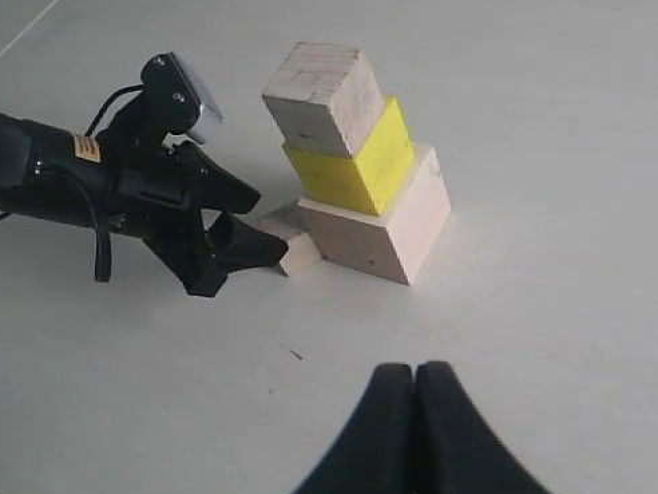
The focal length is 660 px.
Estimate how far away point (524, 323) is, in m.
0.48
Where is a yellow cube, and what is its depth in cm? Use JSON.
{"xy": [361, 184], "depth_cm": 44.1}
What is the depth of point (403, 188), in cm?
47.9
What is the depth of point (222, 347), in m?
0.53
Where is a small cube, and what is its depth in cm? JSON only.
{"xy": [322, 99], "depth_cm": 38.5}
